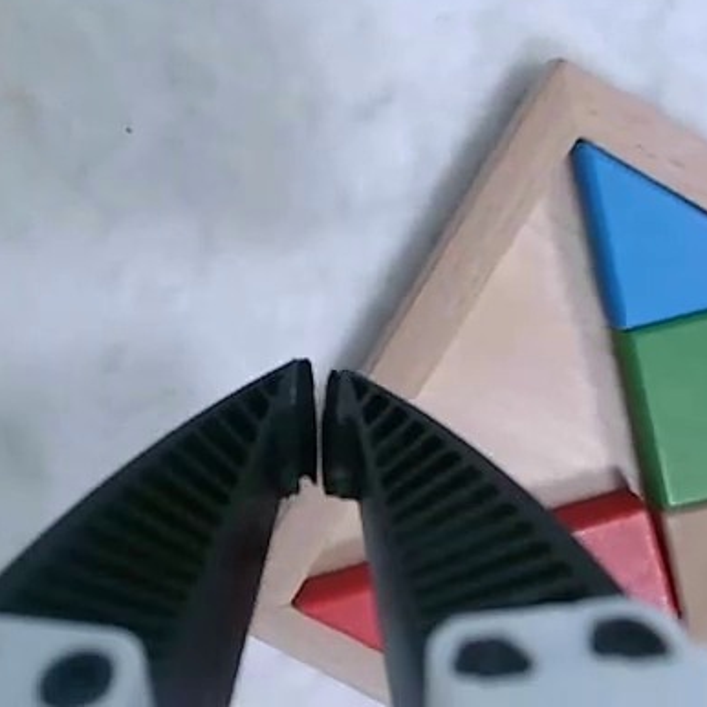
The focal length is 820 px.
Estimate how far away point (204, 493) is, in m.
0.099
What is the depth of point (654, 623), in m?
0.075
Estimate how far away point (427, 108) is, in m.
0.147
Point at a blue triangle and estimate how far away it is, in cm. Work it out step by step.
Position in the image: (669, 259)
Edge pixels: (624, 329), (696, 208)
Apparent size = sqrt((696 - 624)^2 + (329 - 208)^2) = 141 px
Actual size: about 2.4 cm
Depth = focal length * actual size / apparent size = 820 * 2.4 / 141 = 14.0 cm
